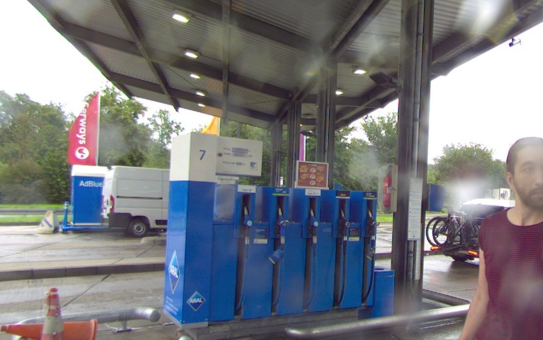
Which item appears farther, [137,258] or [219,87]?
[219,87]

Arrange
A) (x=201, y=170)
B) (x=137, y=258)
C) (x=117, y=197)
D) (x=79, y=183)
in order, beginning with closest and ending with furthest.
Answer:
(x=201, y=170) → (x=137, y=258) → (x=117, y=197) → (x=79, y=183)

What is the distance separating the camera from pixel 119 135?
47.9 m

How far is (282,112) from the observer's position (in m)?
22.0

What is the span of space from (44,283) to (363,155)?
58459mm

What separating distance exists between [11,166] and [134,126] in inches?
378

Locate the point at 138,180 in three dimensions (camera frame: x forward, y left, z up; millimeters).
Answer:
(17930, 4678, -366)

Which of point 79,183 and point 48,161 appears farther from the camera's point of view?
point 48,161

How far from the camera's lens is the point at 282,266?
5.14 metres

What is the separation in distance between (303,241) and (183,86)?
1731 cm

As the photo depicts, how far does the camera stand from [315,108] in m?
12.1

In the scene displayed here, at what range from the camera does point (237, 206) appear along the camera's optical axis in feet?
16.3

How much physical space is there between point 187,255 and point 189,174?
0.74 metres

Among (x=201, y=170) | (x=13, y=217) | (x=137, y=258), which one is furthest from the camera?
(x=13, y=217)

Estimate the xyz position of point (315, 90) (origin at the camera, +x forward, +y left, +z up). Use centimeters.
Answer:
(1213, -113, 191)

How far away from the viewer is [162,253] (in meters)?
5.12

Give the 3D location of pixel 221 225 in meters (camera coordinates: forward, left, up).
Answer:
(4.83, 0.48, -0.53)

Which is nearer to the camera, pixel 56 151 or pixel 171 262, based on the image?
pixel 171 262

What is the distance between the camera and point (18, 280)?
8177 millimetres

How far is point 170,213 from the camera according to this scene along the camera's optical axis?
5050mm

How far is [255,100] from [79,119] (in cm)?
1124

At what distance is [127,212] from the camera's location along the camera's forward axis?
17881mm

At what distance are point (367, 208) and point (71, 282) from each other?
5235 millimetres
